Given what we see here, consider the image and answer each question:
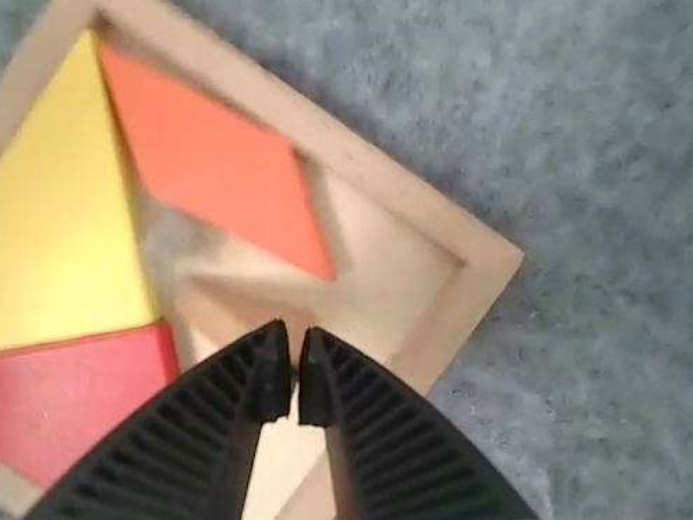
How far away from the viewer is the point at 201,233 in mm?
150

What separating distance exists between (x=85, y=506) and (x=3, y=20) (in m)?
0.122

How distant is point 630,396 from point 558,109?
2.90 inches

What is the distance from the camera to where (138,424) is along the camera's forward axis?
0.095 metres

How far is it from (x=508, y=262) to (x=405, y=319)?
0.028 meters

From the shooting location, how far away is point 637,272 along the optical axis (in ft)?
0.513

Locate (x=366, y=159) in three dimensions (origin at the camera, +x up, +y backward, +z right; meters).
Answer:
(0.023, -0.145, 0.005)

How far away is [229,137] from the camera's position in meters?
0.142

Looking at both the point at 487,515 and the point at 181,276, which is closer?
the point at 487,515

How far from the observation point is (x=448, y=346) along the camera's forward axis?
0.499 feet

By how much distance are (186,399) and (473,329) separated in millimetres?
74

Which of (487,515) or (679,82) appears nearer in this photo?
(487,515)

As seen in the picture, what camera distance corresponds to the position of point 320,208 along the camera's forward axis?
15.2 cm

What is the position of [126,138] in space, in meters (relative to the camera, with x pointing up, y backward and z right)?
(0.028, -0.146, -0.051)

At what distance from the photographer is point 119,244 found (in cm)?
14.4

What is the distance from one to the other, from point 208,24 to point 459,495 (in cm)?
11.8

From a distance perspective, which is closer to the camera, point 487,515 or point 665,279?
point 487,515

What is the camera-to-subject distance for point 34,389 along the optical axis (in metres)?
0.148

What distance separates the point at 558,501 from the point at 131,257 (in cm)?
12.1

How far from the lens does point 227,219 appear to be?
0.473ft

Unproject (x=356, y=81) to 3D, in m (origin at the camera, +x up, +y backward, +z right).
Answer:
(0.043, -0.151, 0.002)
